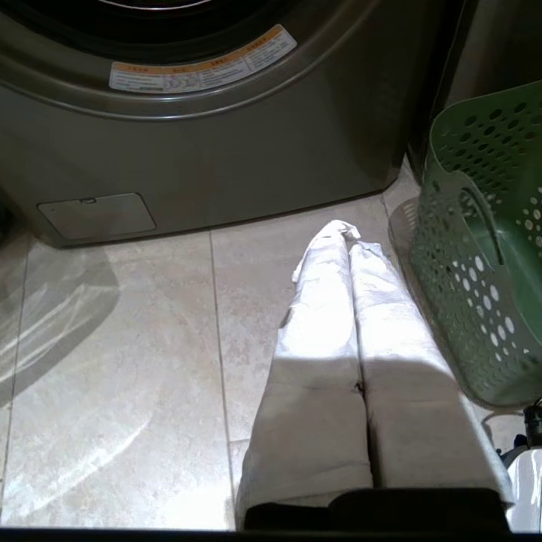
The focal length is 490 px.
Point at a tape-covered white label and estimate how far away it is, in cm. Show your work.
Position in the image: (190, 77)
Endpoints: (110, 86), (296, 44)
Span in the image = √((296 − 110)² + (86 − 44)²) = 191 px
Actual span ≈ 24.7 cm
Depth = focal length × actual span ÷ span in the image = 490 × 24.7 ÷ 191 = 63.4 cm
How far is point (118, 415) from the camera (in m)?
0.766
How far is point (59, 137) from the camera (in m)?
0.651
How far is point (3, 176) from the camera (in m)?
0.700
